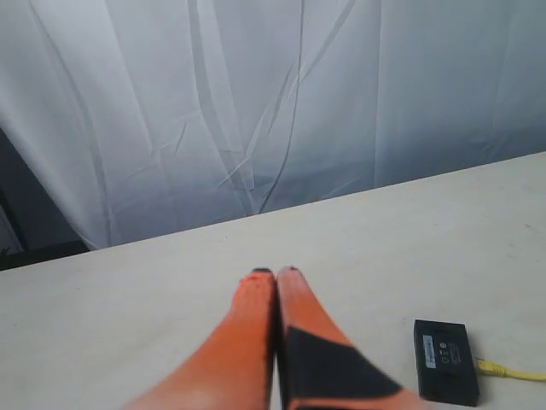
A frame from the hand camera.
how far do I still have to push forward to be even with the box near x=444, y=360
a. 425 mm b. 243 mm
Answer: b
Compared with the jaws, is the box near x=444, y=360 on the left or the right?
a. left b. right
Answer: b
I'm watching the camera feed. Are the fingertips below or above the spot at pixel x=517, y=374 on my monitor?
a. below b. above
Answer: b
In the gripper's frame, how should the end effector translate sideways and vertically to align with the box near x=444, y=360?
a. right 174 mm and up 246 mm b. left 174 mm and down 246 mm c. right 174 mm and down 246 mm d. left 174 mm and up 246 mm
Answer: c
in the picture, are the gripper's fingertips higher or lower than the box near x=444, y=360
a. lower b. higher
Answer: b
